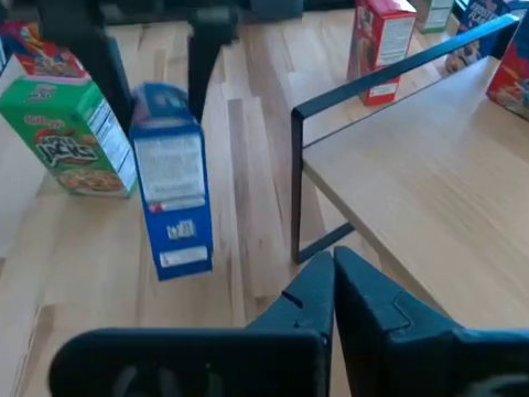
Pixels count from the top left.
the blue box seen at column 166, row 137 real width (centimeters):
4
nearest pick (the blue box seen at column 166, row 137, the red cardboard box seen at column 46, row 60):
blue box
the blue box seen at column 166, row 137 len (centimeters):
13
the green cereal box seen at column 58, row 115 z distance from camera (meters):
0.29
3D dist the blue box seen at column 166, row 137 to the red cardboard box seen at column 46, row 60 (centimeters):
41
